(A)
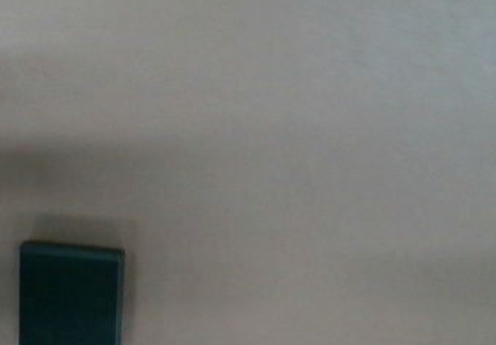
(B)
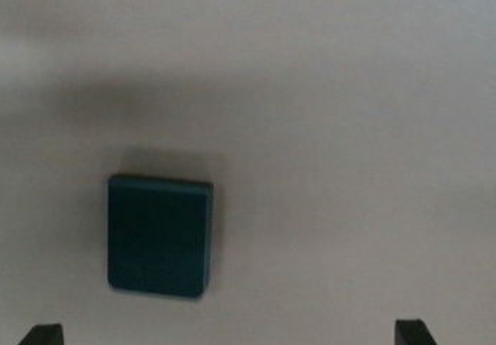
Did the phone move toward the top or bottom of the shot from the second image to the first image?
bottom

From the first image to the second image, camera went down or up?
down

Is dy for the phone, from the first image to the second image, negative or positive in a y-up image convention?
positive

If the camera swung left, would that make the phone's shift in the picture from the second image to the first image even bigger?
no

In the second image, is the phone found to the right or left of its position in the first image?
right

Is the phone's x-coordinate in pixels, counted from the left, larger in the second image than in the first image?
yes

